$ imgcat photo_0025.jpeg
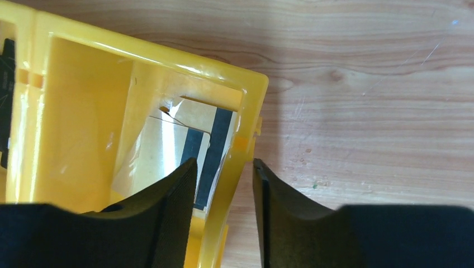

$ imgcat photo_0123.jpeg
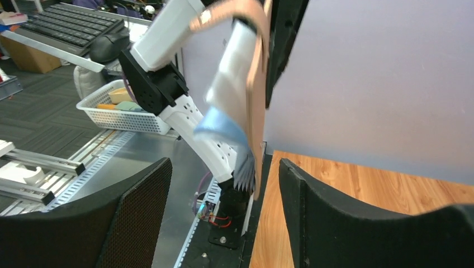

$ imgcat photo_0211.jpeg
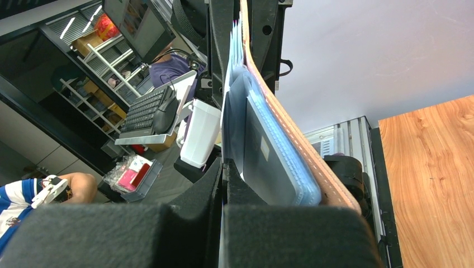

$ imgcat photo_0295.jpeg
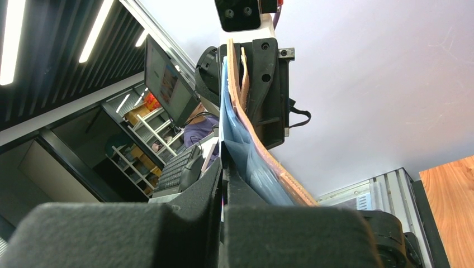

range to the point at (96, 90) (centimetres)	421.3
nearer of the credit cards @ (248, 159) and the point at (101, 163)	credit cards @ (248, 159)
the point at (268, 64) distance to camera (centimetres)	21.0
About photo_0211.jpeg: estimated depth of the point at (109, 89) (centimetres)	412.2
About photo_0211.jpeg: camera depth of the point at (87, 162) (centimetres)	369.7
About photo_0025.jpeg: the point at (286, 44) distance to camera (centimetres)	17.7
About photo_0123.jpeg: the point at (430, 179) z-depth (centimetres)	71.9
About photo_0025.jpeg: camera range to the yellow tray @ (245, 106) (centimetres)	11.8
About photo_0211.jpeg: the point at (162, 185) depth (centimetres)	330.1
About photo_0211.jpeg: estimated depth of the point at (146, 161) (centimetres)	370.4
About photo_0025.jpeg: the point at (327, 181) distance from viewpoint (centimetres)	19.4
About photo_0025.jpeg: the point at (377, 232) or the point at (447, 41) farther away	point at (447, 41)
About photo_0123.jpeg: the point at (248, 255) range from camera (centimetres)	51.9
